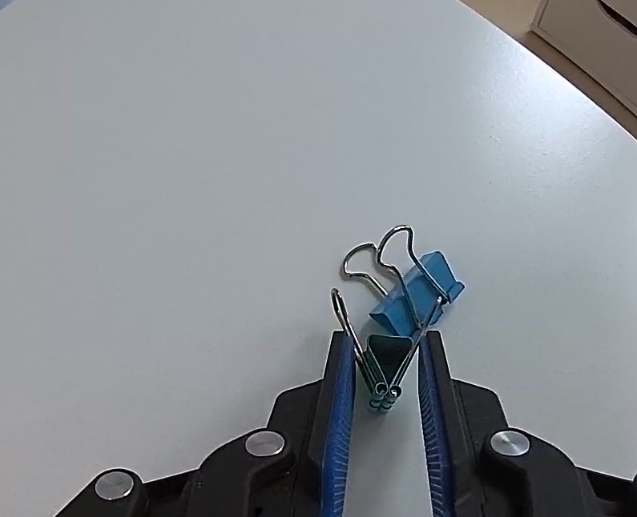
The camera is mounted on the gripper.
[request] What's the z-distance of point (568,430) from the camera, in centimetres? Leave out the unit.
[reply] 12.3
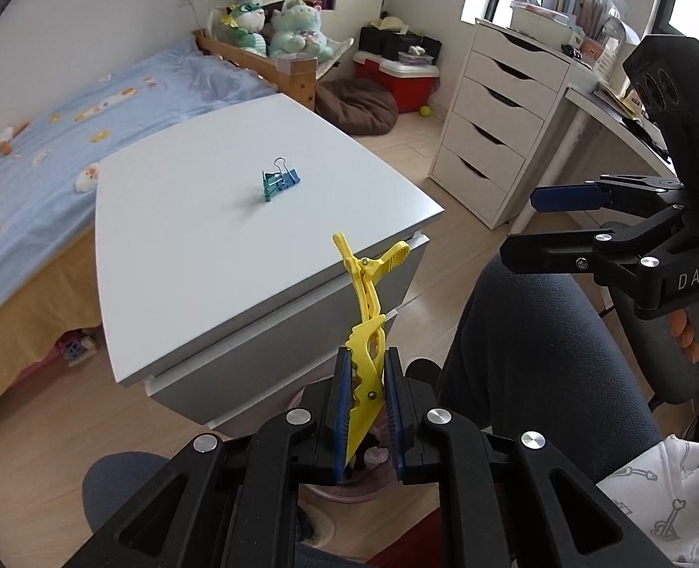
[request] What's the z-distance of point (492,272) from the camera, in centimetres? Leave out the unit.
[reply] 27.5
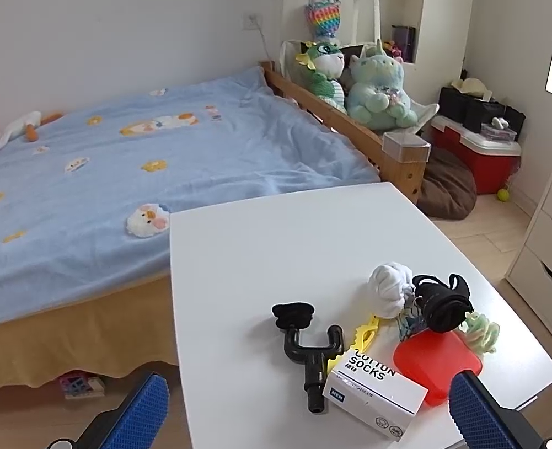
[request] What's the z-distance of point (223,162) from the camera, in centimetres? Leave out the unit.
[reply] 76.7
